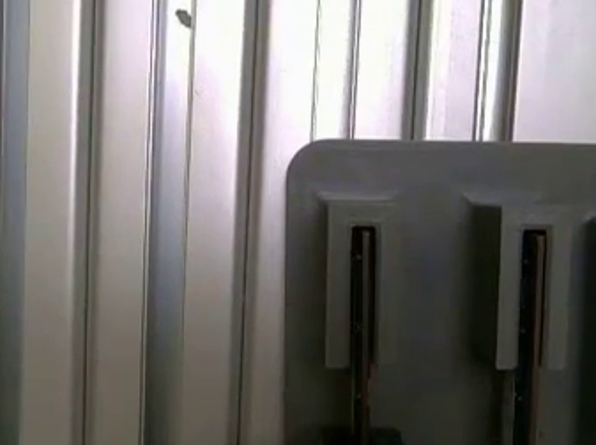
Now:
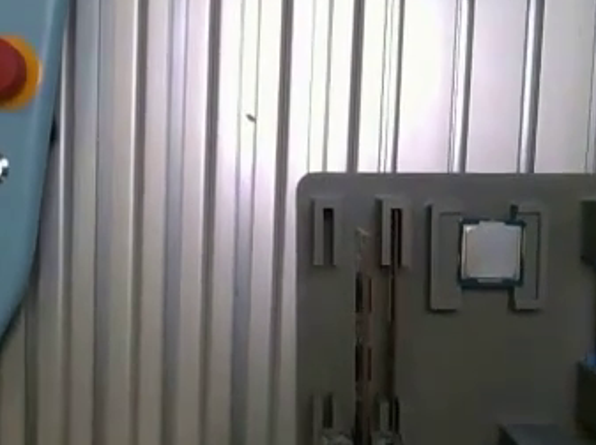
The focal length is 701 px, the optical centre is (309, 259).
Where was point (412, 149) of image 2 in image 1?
[552, 88]
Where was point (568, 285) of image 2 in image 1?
out of view
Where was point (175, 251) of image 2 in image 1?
[12, 313]
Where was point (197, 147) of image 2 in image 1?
[59, 76]
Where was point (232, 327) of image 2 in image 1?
out of view
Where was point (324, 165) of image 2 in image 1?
[350, 121]
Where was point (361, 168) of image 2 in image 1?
[435, 131]
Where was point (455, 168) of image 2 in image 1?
out of view
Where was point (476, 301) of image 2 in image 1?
out of view
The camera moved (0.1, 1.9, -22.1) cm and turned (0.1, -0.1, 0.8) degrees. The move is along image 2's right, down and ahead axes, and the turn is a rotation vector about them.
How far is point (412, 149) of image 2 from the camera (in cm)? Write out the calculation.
In image 1: (552, 88)
Lens distortion: small
Corrected for the turn = (552, 88) rotated by (-0.1, 0.1, -0.8) degrees = (551, 86)
Shift in x = 551 - 412 = 139 px
Pixels from centre = 551 - 309 = 242 px
Depth = (focal length * move right - pixels from centre * move ahead) / shift = (701 * 0.1 - 242 * (-22.1)) / 139 = (70.1 - (-5348.2)) / 139 = 5418.3 / 139 = 39.0 cm
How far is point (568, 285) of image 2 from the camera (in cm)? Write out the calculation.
In image 1: out of view, so can't triangulate
Estimated depth ≈ 39.1 cm
